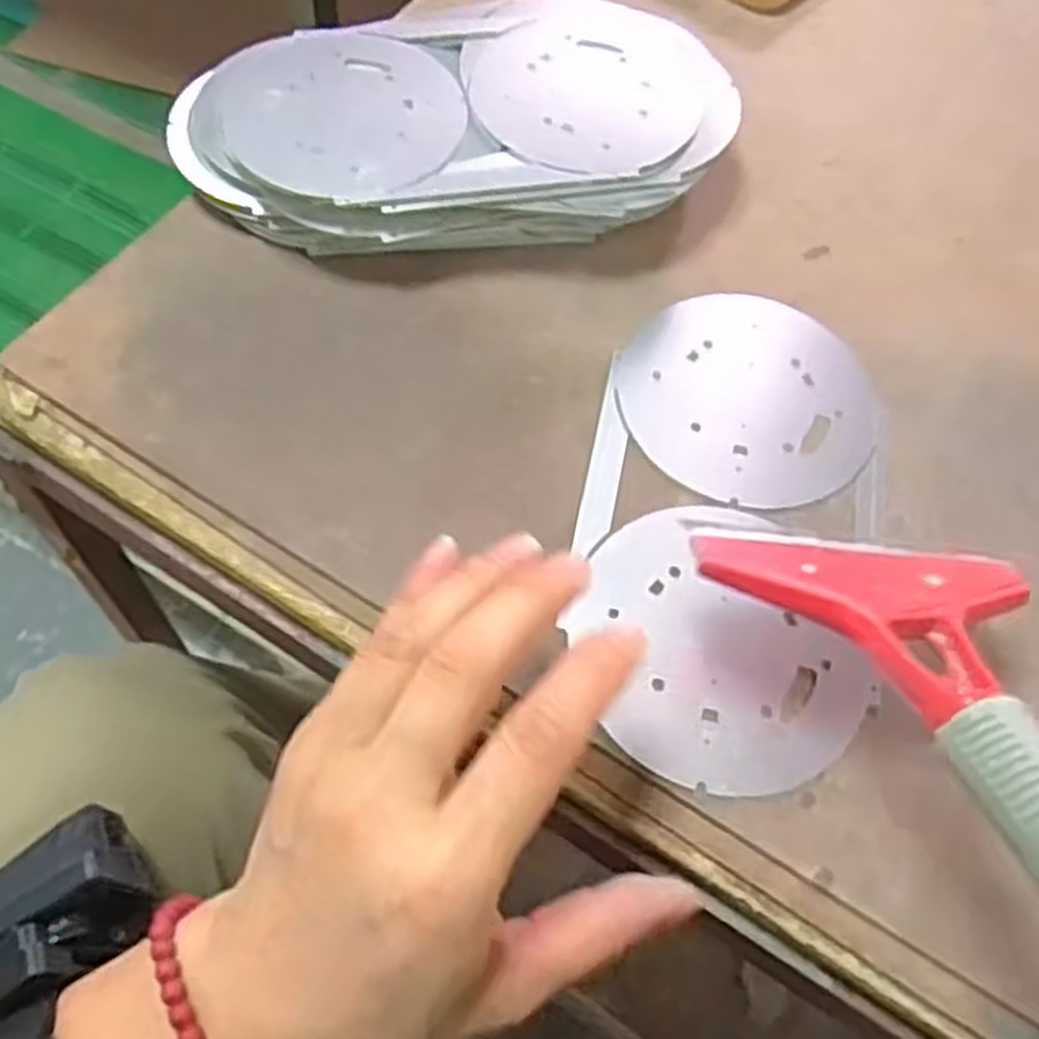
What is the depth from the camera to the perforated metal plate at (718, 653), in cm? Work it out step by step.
Edge pixels: (721, 293), (718, 797)
Physical size parallel to the image plane ~ 17.5 cm
Size in pixels = sqrt((721 - 718)**2 + (797 - 293)**2) = 504 px
Focal length ~ 950 px
Depth = focal length * physical size / size in pixels = 950 * 17.5 / 504 = 33.0 cm
